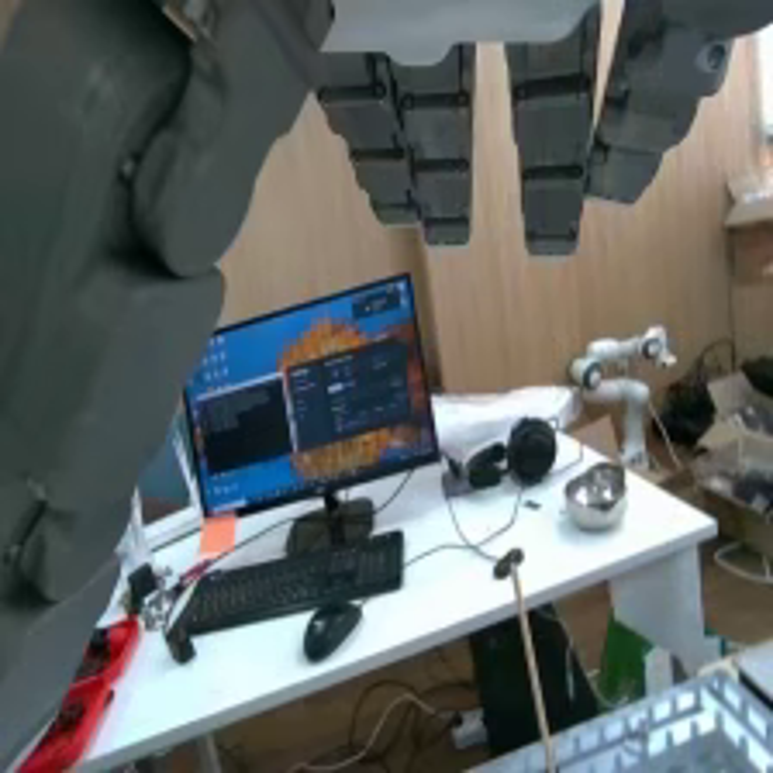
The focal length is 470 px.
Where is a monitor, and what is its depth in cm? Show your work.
Location: (329, 395)
Endpoints: (194, 444), (427, 397)
Apparent size = sqrt((427 - 194)^2 + (444 - 397)^2) = 238 px
Real size: about 53.3 cm
Depth = focal length * real size / apparent size = 470 * 53.3 / 238 = 105.3 cm
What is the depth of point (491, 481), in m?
1.050
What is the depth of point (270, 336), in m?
1.057
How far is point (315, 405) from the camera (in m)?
1.056
